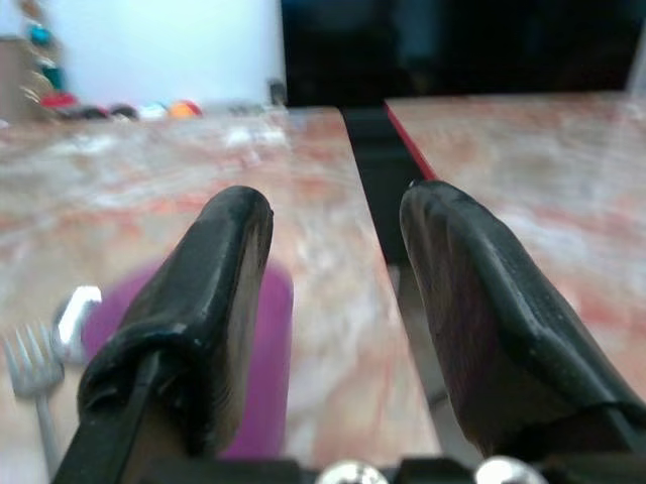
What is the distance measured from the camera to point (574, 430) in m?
0.062

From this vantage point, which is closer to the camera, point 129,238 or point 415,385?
point 415,385

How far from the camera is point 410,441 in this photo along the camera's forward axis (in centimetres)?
18.2

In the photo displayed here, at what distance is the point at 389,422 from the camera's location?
19.1cm

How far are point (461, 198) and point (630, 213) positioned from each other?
36.2 cm

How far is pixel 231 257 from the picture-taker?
6.4 cm

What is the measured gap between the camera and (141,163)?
0.578m

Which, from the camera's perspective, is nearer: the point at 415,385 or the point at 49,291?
the point at 415,385

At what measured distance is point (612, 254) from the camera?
0.295 m

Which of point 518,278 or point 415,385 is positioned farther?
point 415,385

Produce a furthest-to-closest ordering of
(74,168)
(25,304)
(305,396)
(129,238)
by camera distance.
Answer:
(74,168), (129,238), (25,304), (305,396)

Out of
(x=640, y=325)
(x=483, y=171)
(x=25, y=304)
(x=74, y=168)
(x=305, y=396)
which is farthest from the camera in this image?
(x=74, y=168)

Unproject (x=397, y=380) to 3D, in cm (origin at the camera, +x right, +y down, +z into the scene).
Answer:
(3.9, 7.6, 21.3)

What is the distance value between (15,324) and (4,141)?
26.75 inches

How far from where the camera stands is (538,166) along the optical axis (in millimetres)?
459

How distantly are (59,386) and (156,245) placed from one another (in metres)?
0.162

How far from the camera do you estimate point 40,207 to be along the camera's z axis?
0.452 meters

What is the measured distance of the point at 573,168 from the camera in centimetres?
45.2

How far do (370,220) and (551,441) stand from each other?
0.319 metres

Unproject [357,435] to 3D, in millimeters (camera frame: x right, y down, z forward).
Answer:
(16, 92, 185)

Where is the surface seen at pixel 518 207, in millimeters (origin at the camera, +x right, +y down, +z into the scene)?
(179, -27, 369)

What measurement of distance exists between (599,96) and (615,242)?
2.244 feet

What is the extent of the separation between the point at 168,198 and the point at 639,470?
0.463 meters
